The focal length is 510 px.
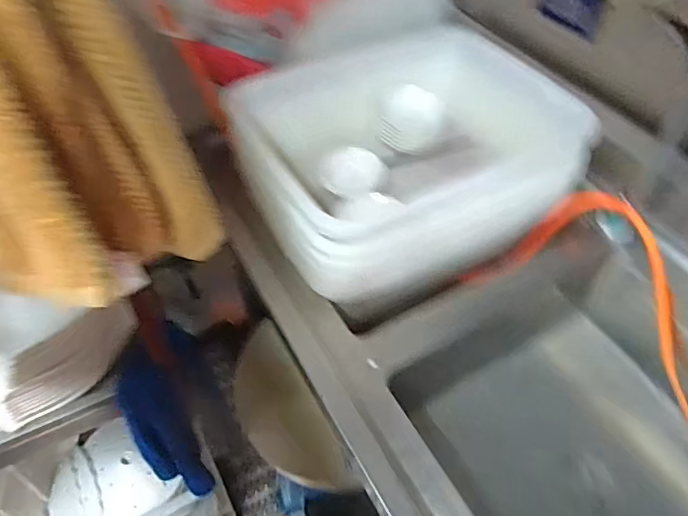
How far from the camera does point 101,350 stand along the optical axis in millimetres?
666

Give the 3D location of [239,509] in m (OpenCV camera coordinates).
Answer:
(-0.272, 0.655, 1.323)

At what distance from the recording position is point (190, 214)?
0.535m

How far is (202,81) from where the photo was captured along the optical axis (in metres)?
0.884

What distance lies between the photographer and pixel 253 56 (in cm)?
93.1

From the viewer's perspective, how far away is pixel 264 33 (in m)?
0.931

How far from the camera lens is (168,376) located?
2.597 feet

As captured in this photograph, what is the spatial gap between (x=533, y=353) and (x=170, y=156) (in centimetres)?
72.0

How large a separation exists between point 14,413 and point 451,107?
873mm

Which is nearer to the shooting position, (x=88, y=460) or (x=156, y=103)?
(x=156, y=103)

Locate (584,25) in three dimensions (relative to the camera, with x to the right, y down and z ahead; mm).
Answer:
(448, -433, 948)

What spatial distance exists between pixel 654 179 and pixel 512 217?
0.232m

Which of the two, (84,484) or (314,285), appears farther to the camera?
(84,484)

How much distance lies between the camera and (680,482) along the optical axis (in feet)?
2.637

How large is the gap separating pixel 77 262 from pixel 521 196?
71.4 centimetres

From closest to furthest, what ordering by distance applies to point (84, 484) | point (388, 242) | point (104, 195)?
point (104, 195) < point (388, 242) < point (84, 484)

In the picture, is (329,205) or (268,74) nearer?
(329,205)

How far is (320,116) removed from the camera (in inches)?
39.76

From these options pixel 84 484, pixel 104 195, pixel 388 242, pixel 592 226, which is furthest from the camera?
pixel 84 484

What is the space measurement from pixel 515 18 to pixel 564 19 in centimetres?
17.8

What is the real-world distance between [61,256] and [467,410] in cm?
73.9

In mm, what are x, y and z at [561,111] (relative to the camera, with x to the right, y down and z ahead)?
(374, -252, 874)

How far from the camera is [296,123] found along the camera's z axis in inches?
39.01
